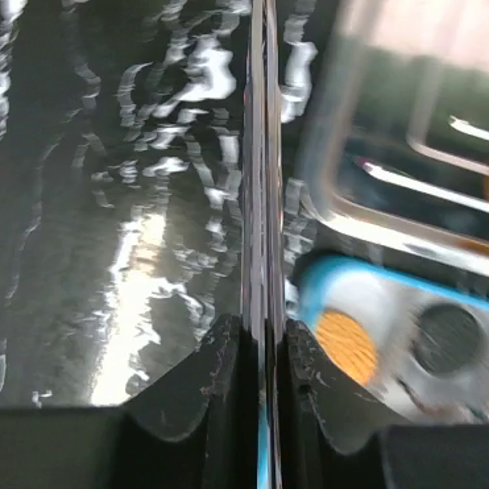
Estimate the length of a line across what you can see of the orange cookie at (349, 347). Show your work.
Real size ~ 4.6 cm
Endpoints: (320, 318), (374, 372)
Apparent size = sqrt((374 - 320)**2 + (372 - 318)**2) = 76 px
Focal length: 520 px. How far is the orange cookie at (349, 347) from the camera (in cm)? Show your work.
Distance = focal length * real size / apparent size = 520 * 4.6 / 76 = 31.5 cm
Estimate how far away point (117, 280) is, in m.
0.33
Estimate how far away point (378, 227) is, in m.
0.32
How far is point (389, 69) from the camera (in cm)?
32.4
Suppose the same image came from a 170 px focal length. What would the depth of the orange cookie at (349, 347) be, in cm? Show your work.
Distance = focal length * real size / apparent size = 170 * 4.6 / 76 = 10.3 cm
